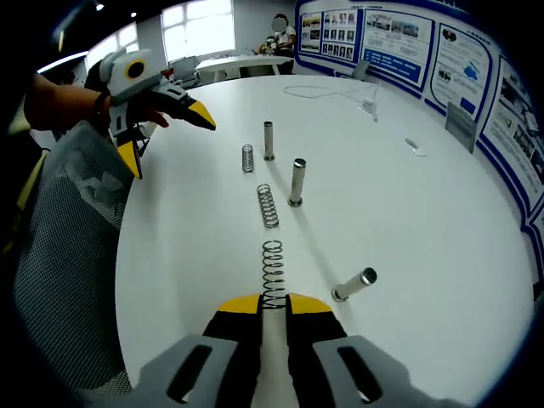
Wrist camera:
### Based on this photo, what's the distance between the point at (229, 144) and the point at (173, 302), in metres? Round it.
0.25m

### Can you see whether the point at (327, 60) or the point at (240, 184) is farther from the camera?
The point at (327, 60)

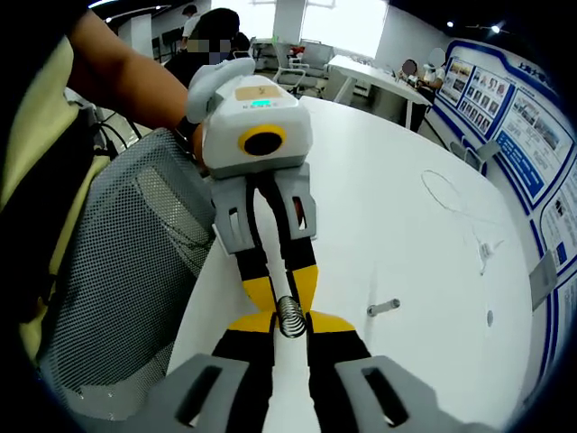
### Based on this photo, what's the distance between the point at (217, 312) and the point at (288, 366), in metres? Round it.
0.11m

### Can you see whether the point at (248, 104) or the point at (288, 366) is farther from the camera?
The point at (288, 366)

